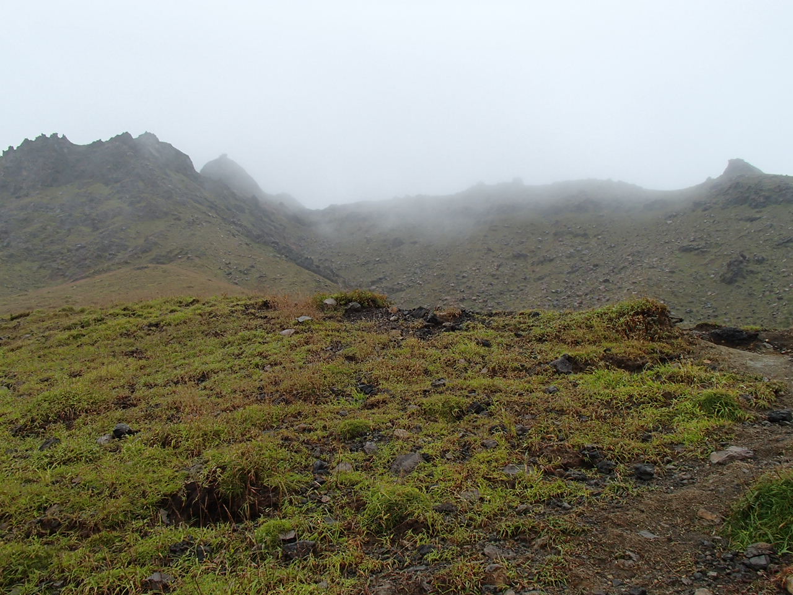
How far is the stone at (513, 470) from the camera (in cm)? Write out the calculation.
Edges: (502, 469), (526, 469)
Actual span ≈ 24.0 cm
Span in the image = 526 - 502 = 24 px
Focal length ≈ 450 px
Distance from the camera = focal length · actual span / span in the image = 450 · 24.0 / 24 = 450.0 cm
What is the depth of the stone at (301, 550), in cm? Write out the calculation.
Edges: (282, 551), (316, 547)
Actual span ≈ 27.7 cm
Span in the image = √((316 - 282)² + (551 - 547)²) = 34 px
Distance from the camera = focal length · actual span / span in the image = 450 · 27.7 / 34 = 366.6 cm
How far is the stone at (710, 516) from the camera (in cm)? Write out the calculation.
Edges: (697, 511), (720, 520)
Actual span ≈ 19.6 cm
Span in the image = √((720 - 697)² + (520 - 511)²) = 25 px
Distance from the camera = focal length · actual span / span in the image = 450 · 19.6 / 25 = 352.8 cm
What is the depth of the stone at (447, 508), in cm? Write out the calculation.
Edges: (434, 510), (457, 506)
Actual span ≈ 20.8 cm
Span in the image = √((457 - 434)² + (510 - 506)²) = 23 px
Distance from the camera = focal length · actual span / span in the image = 450 · 20.8 / 23 = 407.0 cm
